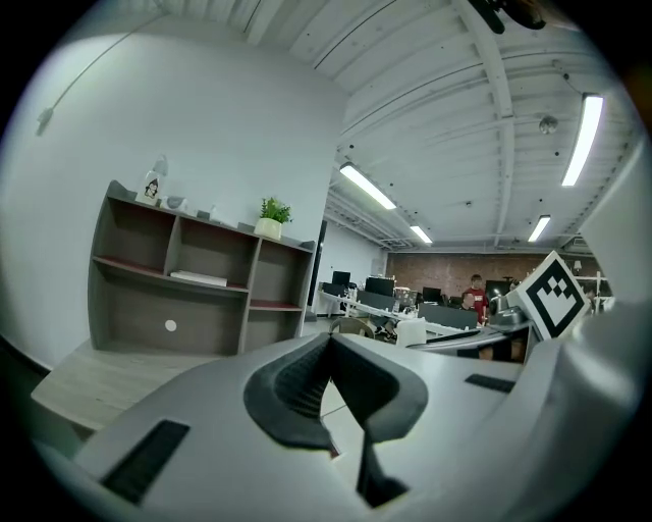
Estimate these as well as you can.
closer to camera (the red-brick wall at column 437, row 269 vs pixel column 370, row 305) = pixel column 370, row 305
pixel column 432, row 283 depth value = 4.19 metres
direct distance the red-brick wall at column 437, row 269–pixel column 370, row 305 = 3.11 metres
pixel column 291, row 321 vs pixel column 241, row 315 depth delta = 0.17 metres
camera distance difference pixel column 456, row 233 vs pixel column 402, row 313 = 1.20 metres
pixel column 452, row 282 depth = 3.75 metres
straight-line distance pixel column 402, row 313 to pixel column 456, row 233 = 3.05 metres
